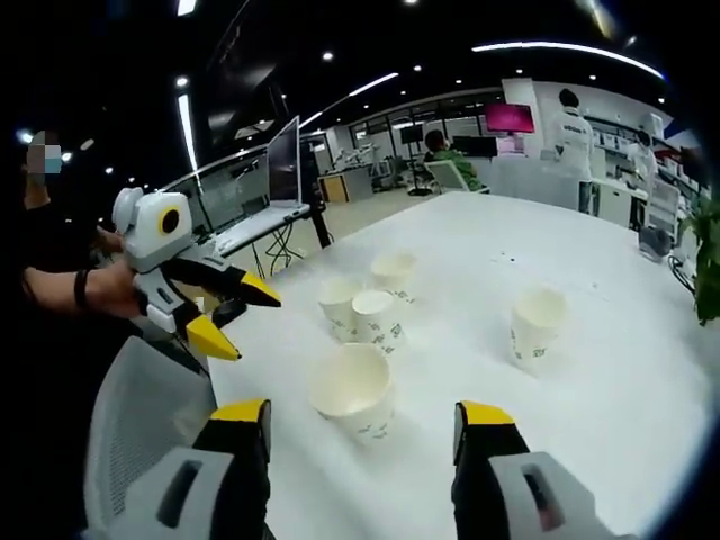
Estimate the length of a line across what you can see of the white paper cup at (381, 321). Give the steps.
True size: about 5.0 cm
Endpoints: (357, 326), (398, 319)
Size in the image = sqrt((398 - 357)^2 + (326 - 319)^2) = 42 px
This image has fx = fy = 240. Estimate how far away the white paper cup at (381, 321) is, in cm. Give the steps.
Distance from the camera = focal length * true size / size in the image = 240 * 5.0 / 42 = 28.6 cm
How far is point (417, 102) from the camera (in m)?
3.939
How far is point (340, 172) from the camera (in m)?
4.371
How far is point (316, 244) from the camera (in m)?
2.900
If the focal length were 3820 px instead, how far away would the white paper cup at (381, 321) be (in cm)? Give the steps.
Distance from the camera = focal length * true size / size in the image = 3820 * 5.0 / 42 = 454.8 cm
